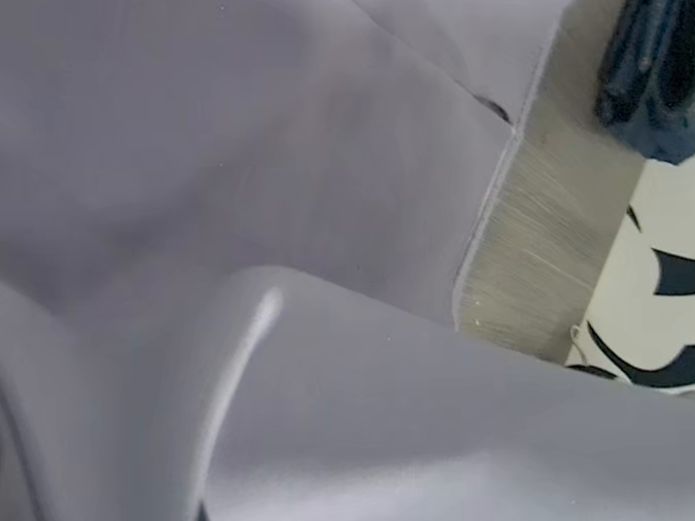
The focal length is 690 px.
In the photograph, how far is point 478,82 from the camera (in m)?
0.407

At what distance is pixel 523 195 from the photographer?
0.535 meters

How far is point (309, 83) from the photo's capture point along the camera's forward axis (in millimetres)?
274

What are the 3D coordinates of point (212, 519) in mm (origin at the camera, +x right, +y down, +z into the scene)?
(-22, 37, 115)

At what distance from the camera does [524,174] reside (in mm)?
522

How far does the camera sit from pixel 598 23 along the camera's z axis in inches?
21.31

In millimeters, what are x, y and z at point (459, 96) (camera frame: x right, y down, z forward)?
(55, -82, 392)

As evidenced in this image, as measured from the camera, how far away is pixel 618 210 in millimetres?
764

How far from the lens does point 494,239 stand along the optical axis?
51.7 cm

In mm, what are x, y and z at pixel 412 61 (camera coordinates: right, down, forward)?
(28, -87, 337)

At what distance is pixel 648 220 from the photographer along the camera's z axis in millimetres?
851

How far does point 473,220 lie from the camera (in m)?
0.472
